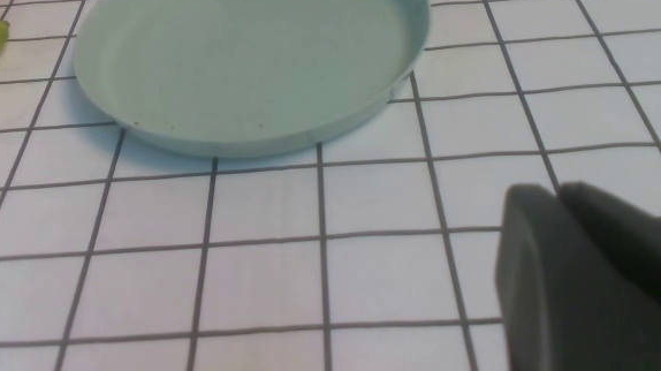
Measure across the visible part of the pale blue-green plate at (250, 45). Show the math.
Actual span ≈ 17.9 cm
Edges: (76, 44), (423, 44)
Span in pixels = 423 − 76 = 347 px
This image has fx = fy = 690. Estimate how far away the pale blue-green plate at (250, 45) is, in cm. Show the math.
Depth = focal length × actual span ÷ span in pixels = 690 × 17.9 ÷ 347 = 35.6 cm
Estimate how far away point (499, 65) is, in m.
0.354
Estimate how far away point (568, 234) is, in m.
0.097
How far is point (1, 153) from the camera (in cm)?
33.6
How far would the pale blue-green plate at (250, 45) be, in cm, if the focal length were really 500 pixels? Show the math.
Depth = focal length × actual span ÷ span in pixels = 500 × 17.9 ÷ 347 = 25.8 cm
